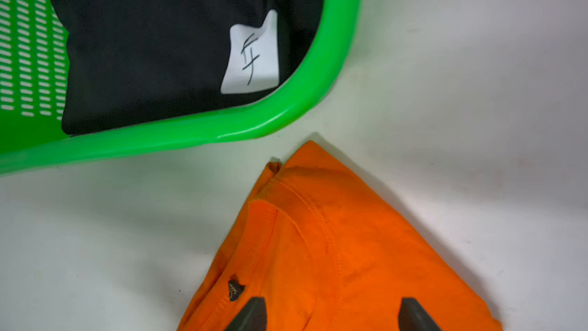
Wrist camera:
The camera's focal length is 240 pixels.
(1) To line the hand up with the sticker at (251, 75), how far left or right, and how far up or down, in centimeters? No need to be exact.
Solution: left: 5, up: 7
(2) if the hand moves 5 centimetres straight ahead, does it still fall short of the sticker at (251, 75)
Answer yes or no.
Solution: yes
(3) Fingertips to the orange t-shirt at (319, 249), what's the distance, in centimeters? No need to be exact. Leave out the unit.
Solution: 8
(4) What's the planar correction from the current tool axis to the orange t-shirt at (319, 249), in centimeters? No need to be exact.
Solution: left: 1, down: 4
